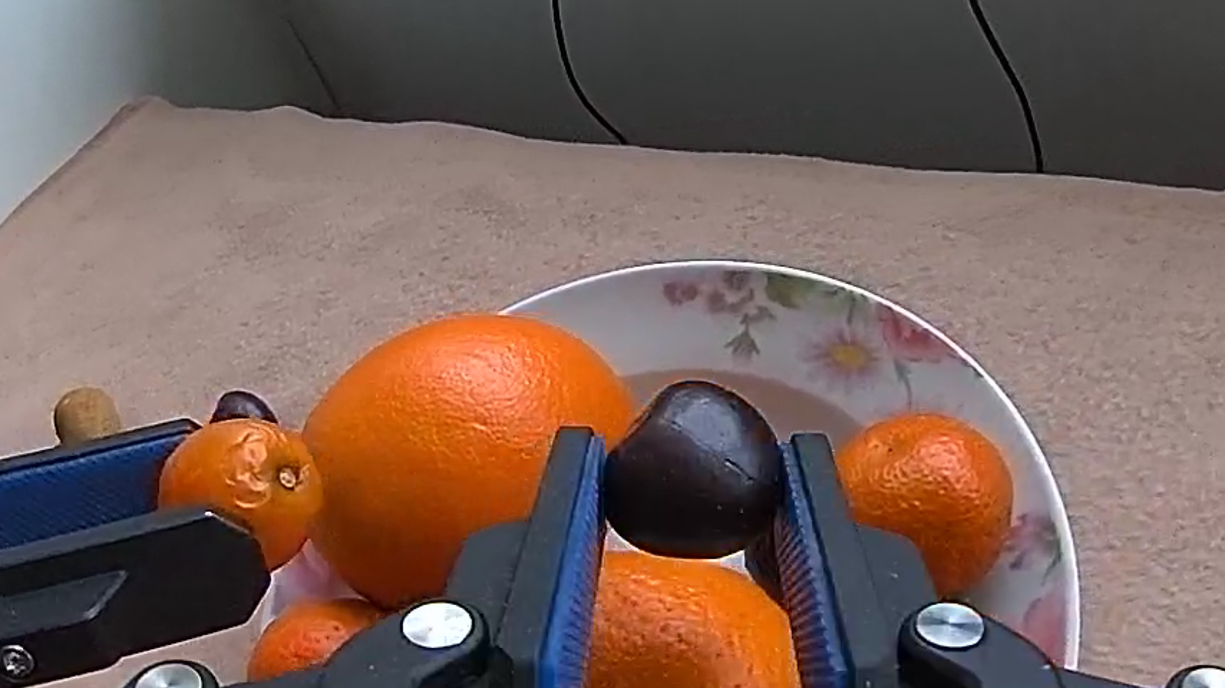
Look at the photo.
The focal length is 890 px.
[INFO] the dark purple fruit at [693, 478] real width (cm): 2.2
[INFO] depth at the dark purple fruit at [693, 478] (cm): 11.1
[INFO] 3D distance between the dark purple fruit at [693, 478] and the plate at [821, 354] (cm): 10.3
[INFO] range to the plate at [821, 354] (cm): 20.9
